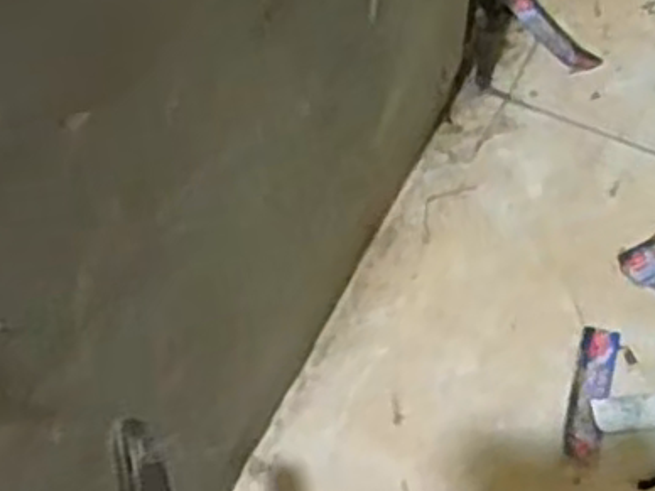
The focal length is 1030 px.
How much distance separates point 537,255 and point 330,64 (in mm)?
275

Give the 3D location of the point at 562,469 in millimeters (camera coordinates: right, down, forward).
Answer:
(141, 135, 613)

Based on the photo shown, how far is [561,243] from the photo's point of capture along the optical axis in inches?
27.65

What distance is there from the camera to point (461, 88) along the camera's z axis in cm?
78.3

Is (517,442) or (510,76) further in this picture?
(510,76)

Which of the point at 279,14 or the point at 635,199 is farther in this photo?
the point at 635,199

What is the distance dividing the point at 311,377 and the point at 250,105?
10.69 inches

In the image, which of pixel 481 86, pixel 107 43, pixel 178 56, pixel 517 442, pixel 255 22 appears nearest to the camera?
pixel 107 43

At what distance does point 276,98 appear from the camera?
0.439m

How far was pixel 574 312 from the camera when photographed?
2.199 feet

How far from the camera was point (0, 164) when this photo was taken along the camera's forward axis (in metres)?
0.288

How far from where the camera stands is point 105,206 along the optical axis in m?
0.347

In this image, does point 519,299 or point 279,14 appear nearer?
point 279,14

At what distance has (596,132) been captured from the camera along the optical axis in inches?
29.66

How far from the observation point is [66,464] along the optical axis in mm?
399

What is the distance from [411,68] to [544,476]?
259mm

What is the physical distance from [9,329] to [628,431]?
41.9 cm

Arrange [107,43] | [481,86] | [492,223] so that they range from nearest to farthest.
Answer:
[107,43]
[492,223]
[481,86]

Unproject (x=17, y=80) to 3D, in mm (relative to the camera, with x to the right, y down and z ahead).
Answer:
(-80, -43, 275)

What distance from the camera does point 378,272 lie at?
0.693 m

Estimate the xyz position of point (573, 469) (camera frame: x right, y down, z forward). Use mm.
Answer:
(147, 134, 611)

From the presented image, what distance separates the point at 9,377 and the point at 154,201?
0.256 feet

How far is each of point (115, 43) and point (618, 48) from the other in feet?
1.909
